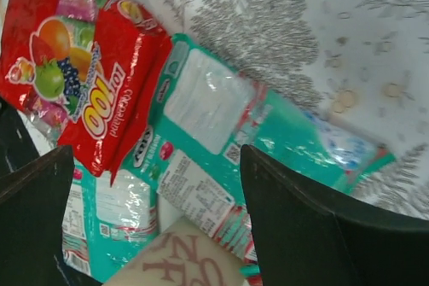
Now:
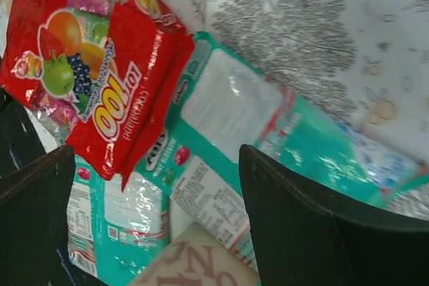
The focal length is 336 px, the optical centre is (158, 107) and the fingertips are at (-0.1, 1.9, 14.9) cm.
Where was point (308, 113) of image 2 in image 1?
[279, 105]
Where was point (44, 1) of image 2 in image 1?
[35, 10]
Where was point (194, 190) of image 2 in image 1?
[179, 183]
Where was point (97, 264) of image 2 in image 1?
[90, 262]
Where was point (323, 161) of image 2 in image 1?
[293, 148]
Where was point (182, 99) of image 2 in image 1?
[165, 97]
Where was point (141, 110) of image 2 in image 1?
[125, 108]
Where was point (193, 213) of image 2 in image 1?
[178, 205]
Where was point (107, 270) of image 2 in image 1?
[99, 267]
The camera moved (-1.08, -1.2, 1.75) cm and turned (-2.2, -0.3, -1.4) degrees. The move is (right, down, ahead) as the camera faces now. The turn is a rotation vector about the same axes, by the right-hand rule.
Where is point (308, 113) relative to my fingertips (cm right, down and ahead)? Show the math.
Match in image 1: (279, 105)
Lens distortion: small
Without the rotation = (279, 105) rotated by (2.2, 0.3, 1.4) degrees = (281, 95)
Parallax in x = 281 − 308 = -27 px
Pixels from centre = 281 − 158 = 123 px
Depth = (focal length × move right − pixels from centre × move ahead) ÷ parallax = (336 × (-1.08) − 123 × 1.75) ÷ (-27) = (-362.88 − 215.25) ÷ (-27) = -578.13 ÷ (-27) = 21.4 cm
Right of the camera = (x − centre x) × depth ÷ focal length = (308 − 158) × 21.4 ÷ 336 = 9.6 cm
Down from the camera = (y − centre y) × depth ÷ focal length = (113 − 107) × 21.4 ÷ 336 = 0.4 cm
From the fingertips = (right, down, depth) − fingertips = (9.6, 0.4, 21.4) − (-0.1, 1.9, 14.9) = (9.7, -1.5, 6.5) cm
Would the fingertips close on that exact spot? no
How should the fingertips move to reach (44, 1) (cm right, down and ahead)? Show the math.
Match in image 1: (35, 10)
Lens distortion: small
Without the rotation = (35, 10) rotated by (2.2, 0.3, 1.4) degrees = (38, -7)
Parallax in y = -7 − 1 = -8 px, too small to triangulate
Depth ≈ 26.5 cm
Right of the camera ≈ -9.1 cm
Down from the camera ≈ -8.5 cm
From the fingertips = (right, down, depth) − fingertips = (-9.1, -8.5, 26.5) − (-0.1, 1.9, 14.9) = (-9.0, -10.4, 11.6) cm
Would the fingertips close on that exact spot? no
